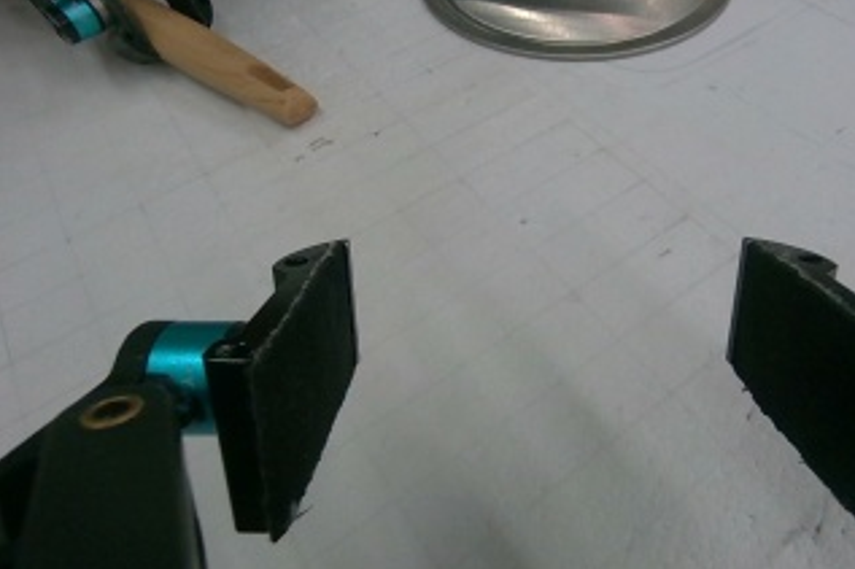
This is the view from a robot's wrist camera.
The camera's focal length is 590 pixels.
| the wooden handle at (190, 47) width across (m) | 0.019 |
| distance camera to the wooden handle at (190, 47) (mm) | 231 |
